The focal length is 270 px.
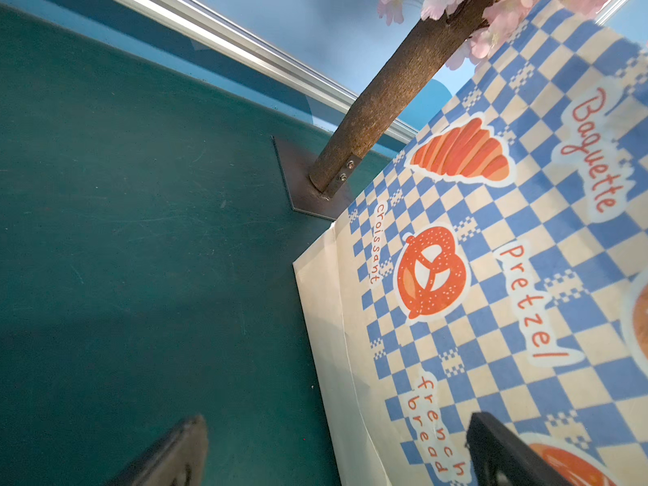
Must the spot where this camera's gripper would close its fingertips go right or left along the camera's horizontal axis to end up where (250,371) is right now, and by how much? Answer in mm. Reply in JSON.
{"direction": "left", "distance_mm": 65}

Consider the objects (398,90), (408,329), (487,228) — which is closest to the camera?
(487,228)

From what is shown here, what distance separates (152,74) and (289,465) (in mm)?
418

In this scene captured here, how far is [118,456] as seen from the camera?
155mm

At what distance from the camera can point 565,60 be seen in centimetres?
13.2

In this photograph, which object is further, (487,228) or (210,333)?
(210,333)

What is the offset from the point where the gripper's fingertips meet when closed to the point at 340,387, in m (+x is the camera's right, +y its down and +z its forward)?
(0.009, 0.055, 0.123)

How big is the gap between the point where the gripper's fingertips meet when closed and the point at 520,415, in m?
0.086

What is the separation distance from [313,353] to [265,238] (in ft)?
0.414

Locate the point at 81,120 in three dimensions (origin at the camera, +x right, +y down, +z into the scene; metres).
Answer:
(-0.217, -0.102, 0.262)

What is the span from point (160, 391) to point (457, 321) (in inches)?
7.61

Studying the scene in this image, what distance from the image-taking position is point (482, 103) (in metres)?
0.161

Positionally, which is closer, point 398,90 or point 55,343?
point 55,343

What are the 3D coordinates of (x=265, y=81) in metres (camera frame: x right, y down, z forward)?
(-0.089, -0.232, 0.437)

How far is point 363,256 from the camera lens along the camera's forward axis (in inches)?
8.32

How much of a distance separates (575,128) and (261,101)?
428 mm

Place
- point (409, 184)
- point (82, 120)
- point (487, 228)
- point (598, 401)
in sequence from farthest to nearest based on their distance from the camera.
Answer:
point (82, 120)
point (409, 184)
point (487, 228)
point (598, 401)

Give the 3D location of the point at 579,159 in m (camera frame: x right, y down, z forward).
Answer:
(0.113, -0.034, 0.116)

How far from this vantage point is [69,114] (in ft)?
0.851

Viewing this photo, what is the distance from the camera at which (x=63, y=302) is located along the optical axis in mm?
182

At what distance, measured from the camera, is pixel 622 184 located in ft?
0.336

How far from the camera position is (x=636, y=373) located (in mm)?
89

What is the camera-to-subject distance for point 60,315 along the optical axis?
0.581 feet

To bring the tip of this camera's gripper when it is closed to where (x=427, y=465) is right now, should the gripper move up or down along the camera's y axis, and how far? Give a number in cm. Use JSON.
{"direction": "down", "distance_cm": 6.2}

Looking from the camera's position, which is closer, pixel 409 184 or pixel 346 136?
pixel 409 184

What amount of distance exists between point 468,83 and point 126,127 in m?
0.308

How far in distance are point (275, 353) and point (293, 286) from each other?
0.233 ft
